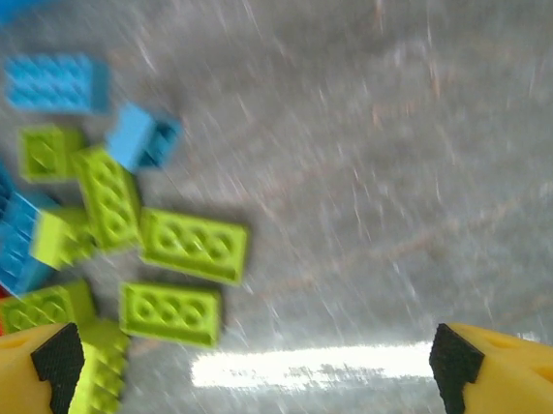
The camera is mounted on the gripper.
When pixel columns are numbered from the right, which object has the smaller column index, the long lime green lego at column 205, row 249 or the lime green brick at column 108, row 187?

the long lime green lego

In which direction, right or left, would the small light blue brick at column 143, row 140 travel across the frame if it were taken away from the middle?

left

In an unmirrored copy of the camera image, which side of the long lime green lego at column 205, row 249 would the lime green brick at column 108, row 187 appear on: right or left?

left

